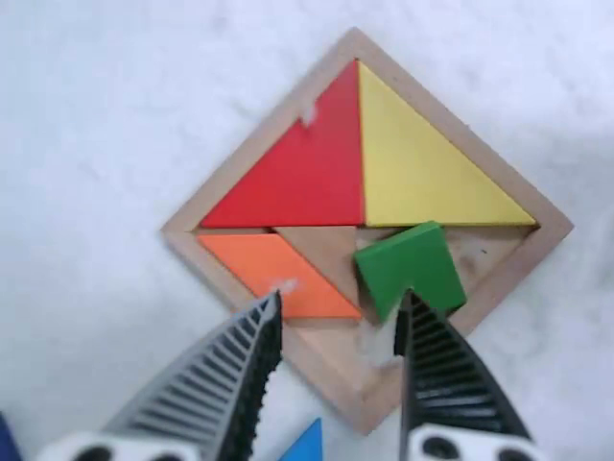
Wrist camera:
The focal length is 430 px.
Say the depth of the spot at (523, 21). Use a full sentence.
Seen from the camera, the spot at (523, 21) lies at a depth of 0.180 metres.
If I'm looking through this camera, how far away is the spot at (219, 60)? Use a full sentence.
The spot at (219, 60) lies at roughly 0.186 metres from the camera.
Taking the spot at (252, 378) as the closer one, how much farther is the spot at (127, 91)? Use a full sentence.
The depth of the spot at (127, 91) exceeds that of the spot at (252, 378) by 0.091 metres.
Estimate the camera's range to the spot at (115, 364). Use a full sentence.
The picture puts the spot at (115, 364) at a depth of 0.183 metres.
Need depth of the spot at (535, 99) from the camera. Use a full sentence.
Relative to the camera, the spot at (535, 99) sits at a depth of 0.179 metres.
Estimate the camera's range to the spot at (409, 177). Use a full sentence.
Relative to the camera, the spot at (409, 177) sits at a depth of 0.174 metres.
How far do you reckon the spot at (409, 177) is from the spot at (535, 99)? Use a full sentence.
Between the spot at (409, 177) and the spot at (535, 99), the distance is 0.063 metres.
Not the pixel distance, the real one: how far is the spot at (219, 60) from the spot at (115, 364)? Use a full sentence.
The spot at (219, 60) and the spot at (115, 364) are 0.136 metres apart.
